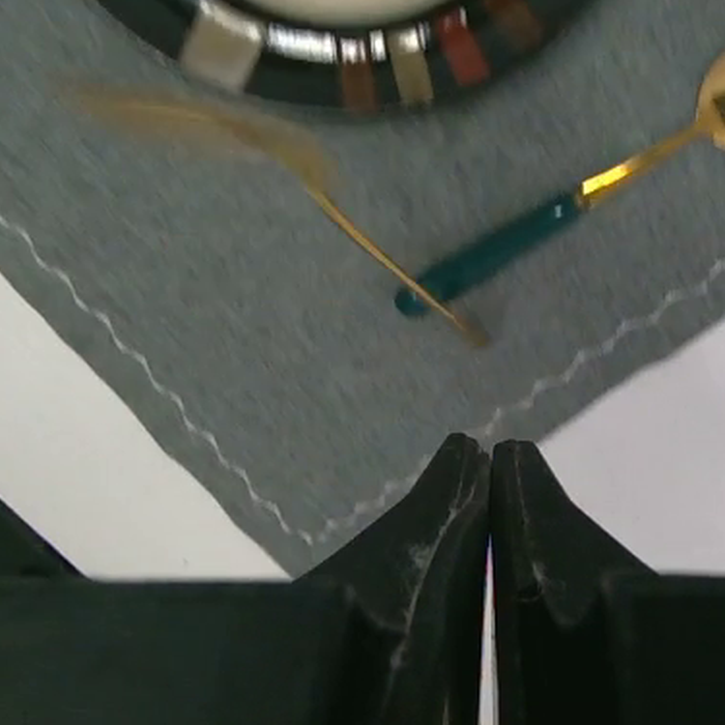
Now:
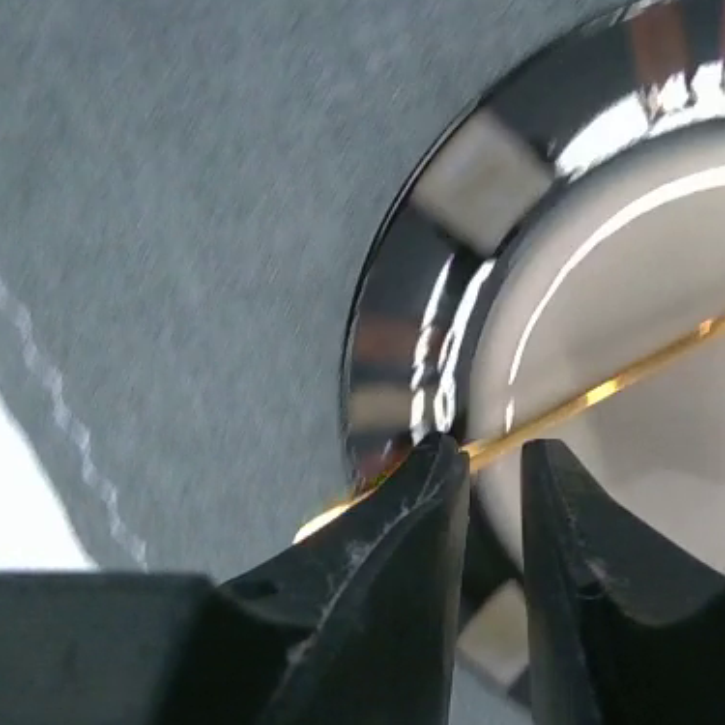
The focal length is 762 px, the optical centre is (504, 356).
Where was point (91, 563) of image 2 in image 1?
out of view
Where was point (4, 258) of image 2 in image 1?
out of view
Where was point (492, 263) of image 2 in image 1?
out of view
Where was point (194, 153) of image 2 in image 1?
out of view
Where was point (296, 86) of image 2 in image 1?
out of view
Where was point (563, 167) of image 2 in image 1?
out of view
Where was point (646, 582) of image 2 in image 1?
on the gripper
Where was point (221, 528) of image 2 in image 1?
out of view
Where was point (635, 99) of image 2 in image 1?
out of view
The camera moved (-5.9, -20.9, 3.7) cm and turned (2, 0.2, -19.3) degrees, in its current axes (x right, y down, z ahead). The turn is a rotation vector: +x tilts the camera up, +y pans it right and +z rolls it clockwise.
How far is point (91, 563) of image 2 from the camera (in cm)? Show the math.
Match in image 1: out of view, so can't triangulate
Estimated depth ≈ 27.0 cm
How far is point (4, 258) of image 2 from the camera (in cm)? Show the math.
Match in image 1: out of view, so can't triangulate
Estimated depth ≈ 23.2 cm
